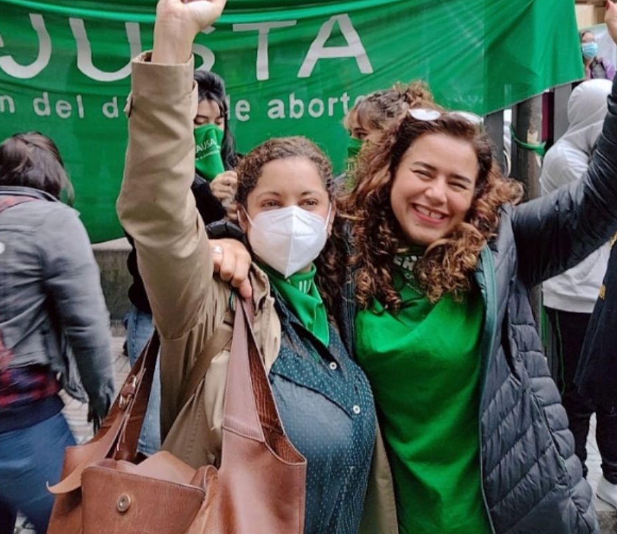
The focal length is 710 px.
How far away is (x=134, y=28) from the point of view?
3.33m

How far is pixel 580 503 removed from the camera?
1.66 meters

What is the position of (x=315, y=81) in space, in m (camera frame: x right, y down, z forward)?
(0.03, -0.91, 3.50)

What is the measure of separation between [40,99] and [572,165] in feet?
8.47

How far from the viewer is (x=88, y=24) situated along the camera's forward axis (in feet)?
11.0

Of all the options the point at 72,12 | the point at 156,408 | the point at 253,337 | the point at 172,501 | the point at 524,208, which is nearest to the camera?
the point at 172,501

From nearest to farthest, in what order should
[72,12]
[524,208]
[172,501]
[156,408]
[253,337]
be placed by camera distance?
[172,501] → [253,337] → [524,208] → [156,408] → [72,12]

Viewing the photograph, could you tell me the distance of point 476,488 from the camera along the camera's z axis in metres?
1.62

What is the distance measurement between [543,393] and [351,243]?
59 centimetres

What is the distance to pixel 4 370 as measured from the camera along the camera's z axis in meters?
2.28

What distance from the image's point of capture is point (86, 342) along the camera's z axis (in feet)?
8.07

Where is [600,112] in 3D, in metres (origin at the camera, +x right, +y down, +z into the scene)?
(1.39, -0.74, 3.34)

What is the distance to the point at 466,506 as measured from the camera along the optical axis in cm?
162

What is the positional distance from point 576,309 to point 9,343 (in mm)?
2623

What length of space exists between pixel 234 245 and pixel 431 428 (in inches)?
24.2

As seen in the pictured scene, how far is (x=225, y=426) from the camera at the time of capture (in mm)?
1310

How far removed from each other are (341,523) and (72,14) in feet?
9.00

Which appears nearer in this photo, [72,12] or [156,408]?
[156,408]

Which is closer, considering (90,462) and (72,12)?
(90,462)

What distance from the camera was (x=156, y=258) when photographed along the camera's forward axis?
4.34 ft

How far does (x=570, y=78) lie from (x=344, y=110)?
3.55 feet

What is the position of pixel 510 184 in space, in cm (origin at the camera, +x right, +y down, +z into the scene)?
(52, -21, 182)
